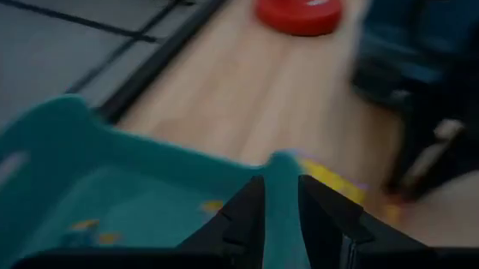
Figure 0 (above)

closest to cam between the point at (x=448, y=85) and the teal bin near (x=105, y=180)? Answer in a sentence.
The closer one is the point at (x=448, y=85).
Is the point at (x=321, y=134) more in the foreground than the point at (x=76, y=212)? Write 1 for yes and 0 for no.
0
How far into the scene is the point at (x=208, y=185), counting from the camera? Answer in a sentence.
I'd say 9.0in.
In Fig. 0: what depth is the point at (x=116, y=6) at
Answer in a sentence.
That's 82.3in.
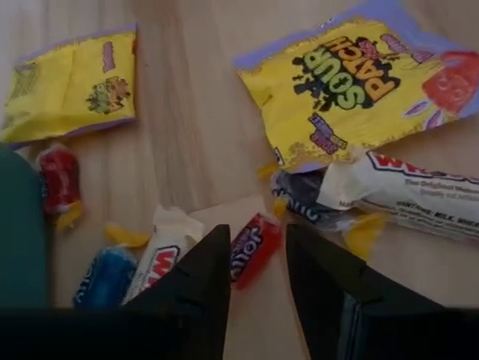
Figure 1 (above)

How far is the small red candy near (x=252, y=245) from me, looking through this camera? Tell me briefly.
Around 4.8in.
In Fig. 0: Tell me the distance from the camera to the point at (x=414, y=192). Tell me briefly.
Close to 9.3in.
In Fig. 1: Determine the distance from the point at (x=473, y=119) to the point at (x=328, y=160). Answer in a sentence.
It comes to 2.4in.
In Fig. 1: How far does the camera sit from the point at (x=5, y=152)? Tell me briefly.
Somewhere near 5.5in.
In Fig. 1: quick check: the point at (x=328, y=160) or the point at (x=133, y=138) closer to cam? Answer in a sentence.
Pretty sure it's the point at (x=328, y=160).
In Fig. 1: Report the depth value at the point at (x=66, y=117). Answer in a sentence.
It's 6.3in away.
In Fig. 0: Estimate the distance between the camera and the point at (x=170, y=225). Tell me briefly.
About 8.7in from the camera.
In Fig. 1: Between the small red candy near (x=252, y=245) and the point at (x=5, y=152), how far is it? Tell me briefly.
Estimated: 4.6in.
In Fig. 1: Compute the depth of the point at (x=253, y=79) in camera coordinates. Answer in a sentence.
I'd estimate 5.8in.
